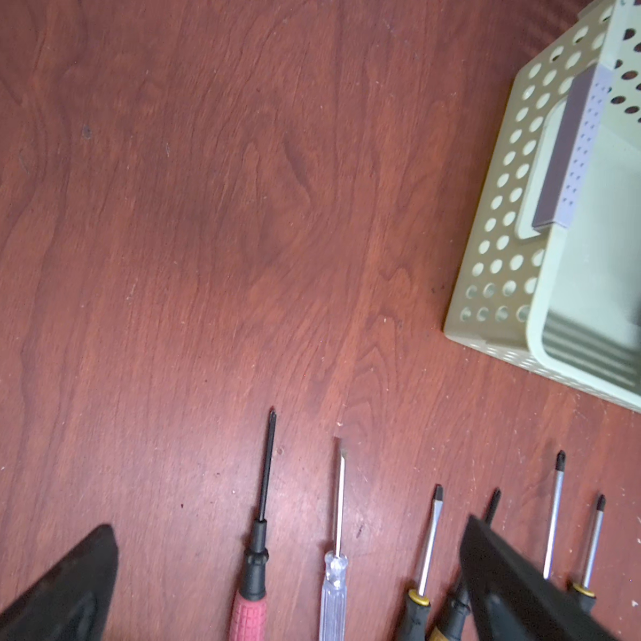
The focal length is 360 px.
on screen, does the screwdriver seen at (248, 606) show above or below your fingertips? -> Below
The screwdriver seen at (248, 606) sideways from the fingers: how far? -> Left: 2.8 cm
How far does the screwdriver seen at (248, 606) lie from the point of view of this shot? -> Around 22.0 cm
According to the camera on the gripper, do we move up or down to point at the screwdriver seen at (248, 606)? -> Down
